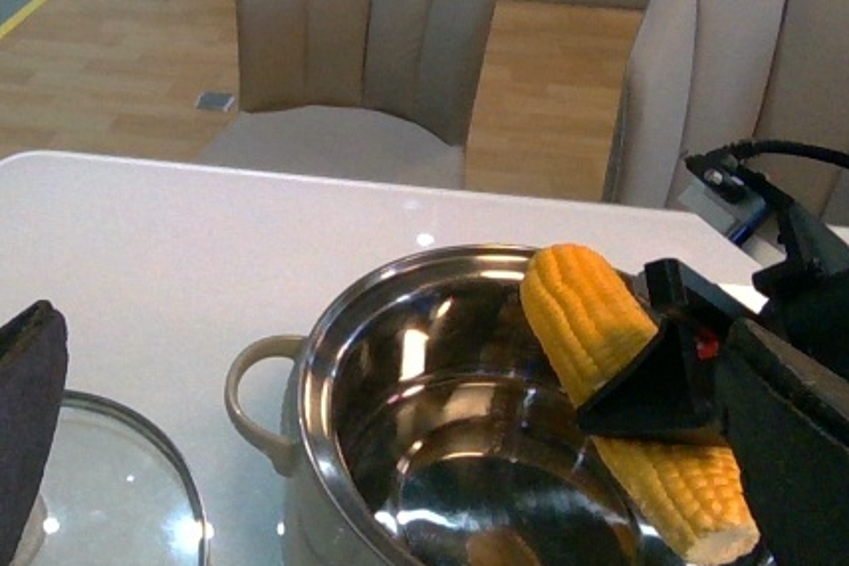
Input: how far to strafe and how far to raise or lower to aim at the lid near (129, 525)
[centimetres] Leave out the unit. Use signs: + is right and down.
Output: [-12.0, 35.0]
Input: Forward distance along the approach axis, fingertips to the lid near (129, 525)? [centimetres] Leave out the unit.
Output: 22.5
Input: Is the TCP nearer the pot near (350, 370) or the corn near (588, 314)?
Output: corn
